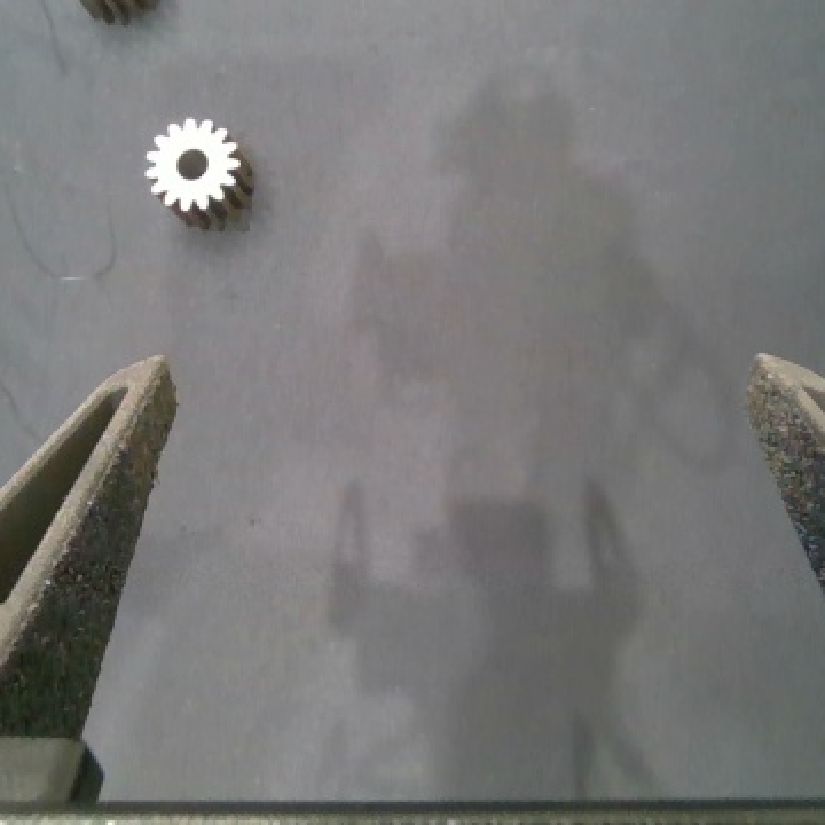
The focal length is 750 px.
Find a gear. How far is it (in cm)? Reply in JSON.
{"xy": [200, 173], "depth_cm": 33.7}
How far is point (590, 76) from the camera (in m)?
0.338
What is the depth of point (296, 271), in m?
0.343
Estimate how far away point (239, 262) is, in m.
0.346
